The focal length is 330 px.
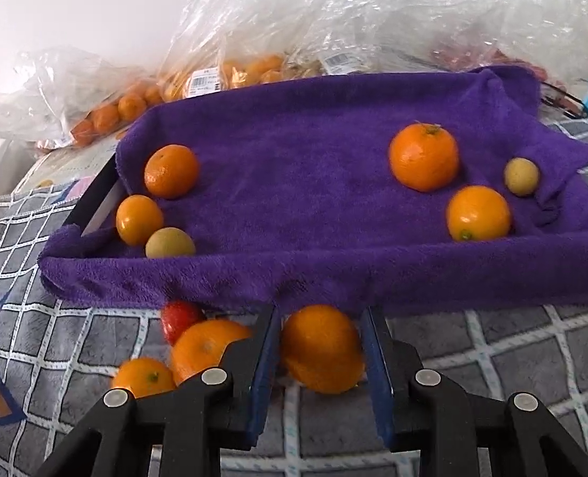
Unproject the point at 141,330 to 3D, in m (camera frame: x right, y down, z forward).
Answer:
(-0.083, 0.050, 0.160)

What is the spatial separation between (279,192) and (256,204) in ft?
0.058

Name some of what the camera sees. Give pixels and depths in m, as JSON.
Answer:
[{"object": "red fruit", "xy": [179, 319], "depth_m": 0.139}, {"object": "smooth orange", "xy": [320, 348], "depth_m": 0.107}]

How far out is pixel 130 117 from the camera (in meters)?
0.372

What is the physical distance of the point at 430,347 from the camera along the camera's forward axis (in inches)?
5.09

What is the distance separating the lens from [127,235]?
183mm

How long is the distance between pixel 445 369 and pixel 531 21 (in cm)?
42.6

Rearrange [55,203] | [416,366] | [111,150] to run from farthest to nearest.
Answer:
[111,150] → [55,203] → [416,366]

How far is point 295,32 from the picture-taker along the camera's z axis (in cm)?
32.2

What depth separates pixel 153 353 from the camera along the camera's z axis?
0.489 ft

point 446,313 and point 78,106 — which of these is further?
point 78,106

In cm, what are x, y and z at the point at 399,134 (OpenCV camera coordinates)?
(6.3, -6.2, 18.2)

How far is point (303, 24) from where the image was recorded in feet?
1.033

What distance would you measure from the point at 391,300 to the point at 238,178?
0.144 metres

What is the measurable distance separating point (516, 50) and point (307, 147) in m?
0.299

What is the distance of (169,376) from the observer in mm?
118

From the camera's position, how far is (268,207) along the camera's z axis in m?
0.204

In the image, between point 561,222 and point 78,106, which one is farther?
point 78,106
